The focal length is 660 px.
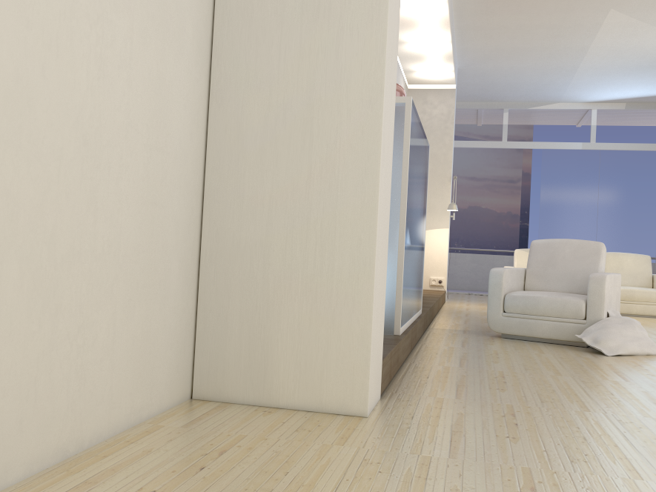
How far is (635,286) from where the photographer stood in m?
9.13

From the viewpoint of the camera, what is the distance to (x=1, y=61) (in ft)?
5.00

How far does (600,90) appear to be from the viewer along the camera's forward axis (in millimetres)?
10927

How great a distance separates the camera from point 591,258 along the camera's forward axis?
5605 mm

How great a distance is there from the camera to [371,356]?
2.53 metres

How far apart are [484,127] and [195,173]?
56.4ft

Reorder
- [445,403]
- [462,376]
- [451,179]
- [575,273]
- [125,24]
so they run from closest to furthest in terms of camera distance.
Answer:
[125,24]
[445,403]
[462,376]
[575,273]
[451,179]

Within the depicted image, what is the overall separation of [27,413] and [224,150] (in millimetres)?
1312

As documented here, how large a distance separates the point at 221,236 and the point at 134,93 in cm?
73

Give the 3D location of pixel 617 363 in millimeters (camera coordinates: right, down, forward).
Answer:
(1886, 766, 4283)

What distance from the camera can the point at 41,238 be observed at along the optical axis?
5.57 feet

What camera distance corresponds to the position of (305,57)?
259 centimetres

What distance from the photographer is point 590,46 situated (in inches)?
345

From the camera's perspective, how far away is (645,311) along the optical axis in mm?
8602

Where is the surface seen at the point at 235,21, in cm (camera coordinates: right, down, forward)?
(-38, -91, 266)

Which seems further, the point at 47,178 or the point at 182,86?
the point at 182,86

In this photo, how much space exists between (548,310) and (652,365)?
39.9 inches

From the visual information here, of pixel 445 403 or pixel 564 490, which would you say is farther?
pixel 445 403

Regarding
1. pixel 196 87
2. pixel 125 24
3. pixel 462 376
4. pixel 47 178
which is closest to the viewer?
pixel 47 178

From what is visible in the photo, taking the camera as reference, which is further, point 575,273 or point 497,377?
point 575,273

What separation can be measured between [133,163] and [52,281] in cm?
53

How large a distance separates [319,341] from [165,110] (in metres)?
1.03

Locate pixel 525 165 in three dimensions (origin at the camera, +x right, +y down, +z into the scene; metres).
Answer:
(5.89, -2.39, 19.49)
